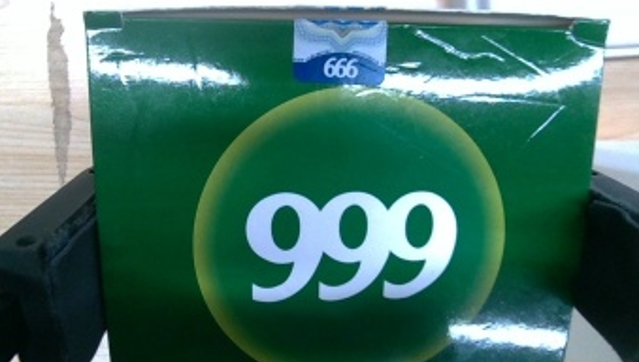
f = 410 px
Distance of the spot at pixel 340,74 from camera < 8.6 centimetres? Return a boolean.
true
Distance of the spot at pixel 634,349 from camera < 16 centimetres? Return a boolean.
true
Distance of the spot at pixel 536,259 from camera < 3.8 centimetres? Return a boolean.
false
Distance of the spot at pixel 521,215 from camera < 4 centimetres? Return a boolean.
false
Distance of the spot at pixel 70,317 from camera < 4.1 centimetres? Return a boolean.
false
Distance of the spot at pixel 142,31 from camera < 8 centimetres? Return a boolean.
true
